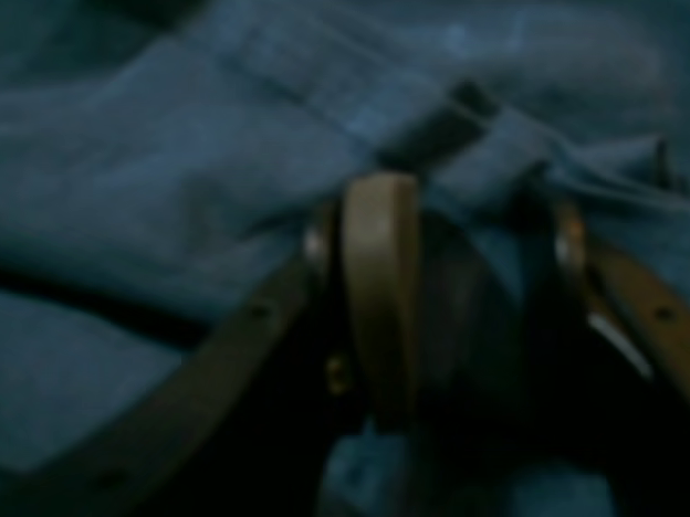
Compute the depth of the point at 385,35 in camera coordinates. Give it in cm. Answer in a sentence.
The point at 385,35 is at a depth of 11.3 cm.

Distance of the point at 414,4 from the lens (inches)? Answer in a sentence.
In this image, the depth of the point at 414,4 is roughly 4.5 in.

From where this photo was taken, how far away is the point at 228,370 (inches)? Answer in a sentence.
The estimated depth of the point at 228,370 from the camera is 2.9 in.

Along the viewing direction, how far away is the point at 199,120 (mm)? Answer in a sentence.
The point at 199,120 has a depth from the camera of 119 mm.

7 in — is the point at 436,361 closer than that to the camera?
Yes.

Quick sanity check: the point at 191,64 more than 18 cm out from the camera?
No.

